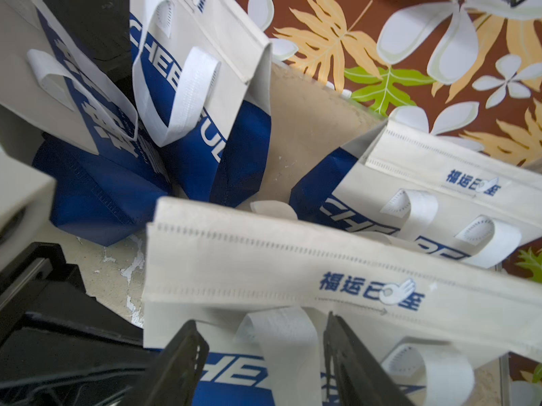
<question>to reach the white handle strap located at column 202, row 64 the gripper should move how much each direction in its frame
(Unit: centimeters) Reply in plain English.</question>
<answer>From the current fingertip position, the white handle strap located at column 202, row 64 is reached by moving 5.2 cm left, 9.9 cm up and 15.3 cm forward.</answer>
